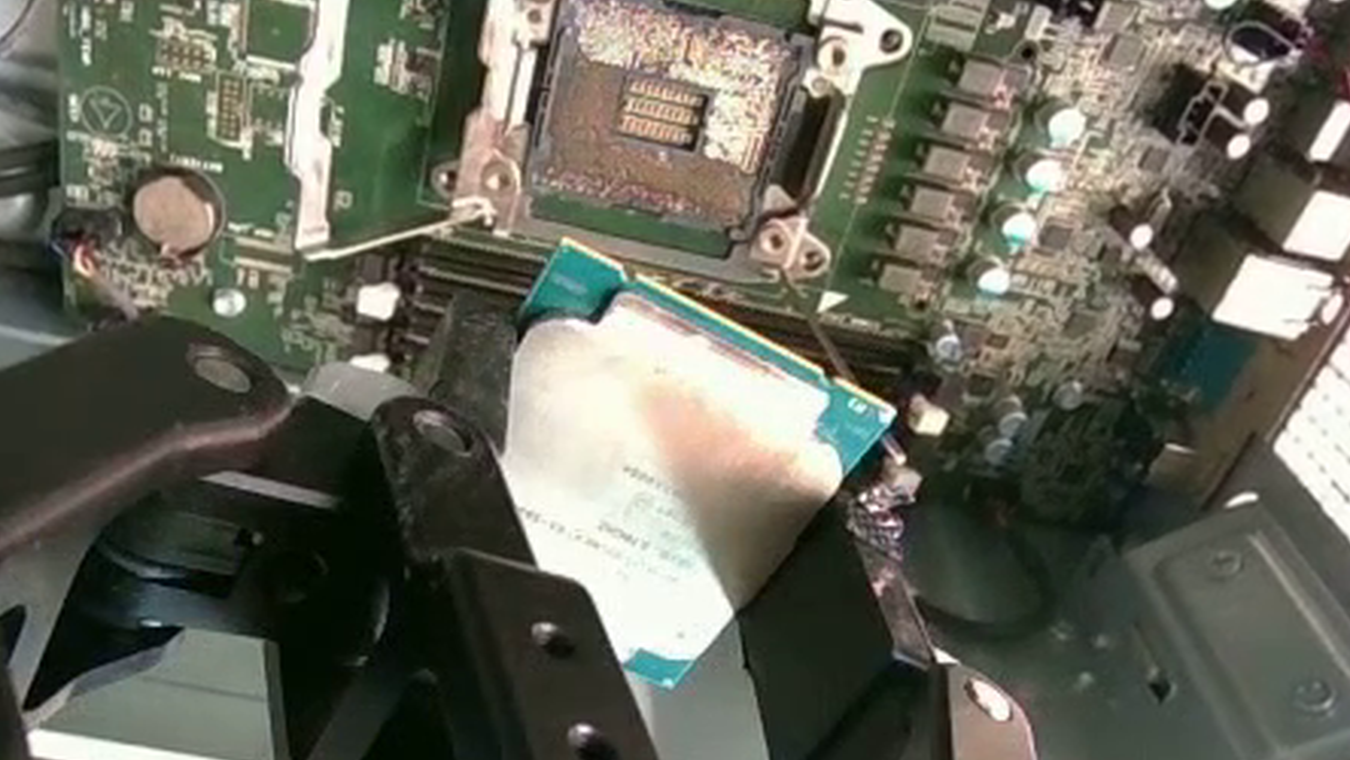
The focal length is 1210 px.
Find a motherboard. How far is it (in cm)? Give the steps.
Pixel: (895, 77)
Endpoints: (65, 158), (1257, 158)
Apparent span = 1257 - 65 = 1192 px
True span ≈ 29.2 cm
Distance from the camera = focal length · true span / apparent span = 1210 · 29.2 / 1192 = 29.6 cm
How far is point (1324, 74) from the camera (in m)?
0.271
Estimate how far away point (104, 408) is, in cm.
9.3
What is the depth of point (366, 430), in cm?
11.4
